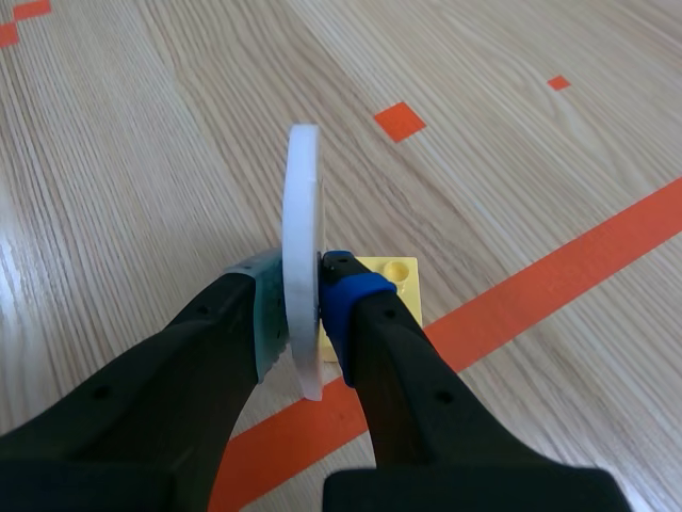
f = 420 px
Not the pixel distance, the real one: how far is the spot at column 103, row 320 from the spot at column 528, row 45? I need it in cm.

About 25.0 centimeters, straight-line.

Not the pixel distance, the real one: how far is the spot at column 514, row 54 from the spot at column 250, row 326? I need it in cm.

About 21.3 centimeters, straight-line.

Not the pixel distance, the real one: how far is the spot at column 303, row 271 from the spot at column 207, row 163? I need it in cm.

About 12.6 centimeters, straight-line.

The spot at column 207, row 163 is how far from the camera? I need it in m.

The camera is 0.190 meters from the spot at column 207, row 163.

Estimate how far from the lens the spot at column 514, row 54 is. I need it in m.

Estimated at 0.225 meters.

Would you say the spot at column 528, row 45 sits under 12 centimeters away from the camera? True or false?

false

